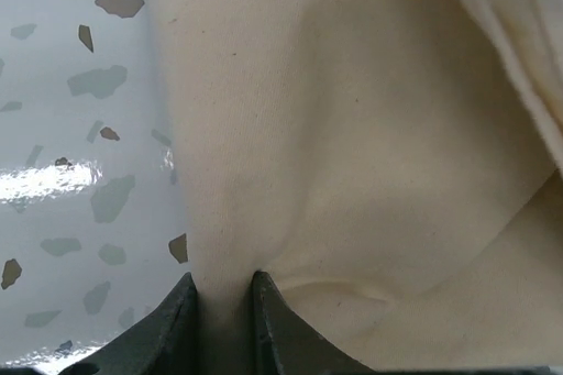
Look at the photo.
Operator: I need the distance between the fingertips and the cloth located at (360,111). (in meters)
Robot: 0.082 meters
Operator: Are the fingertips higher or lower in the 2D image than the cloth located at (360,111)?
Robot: lower
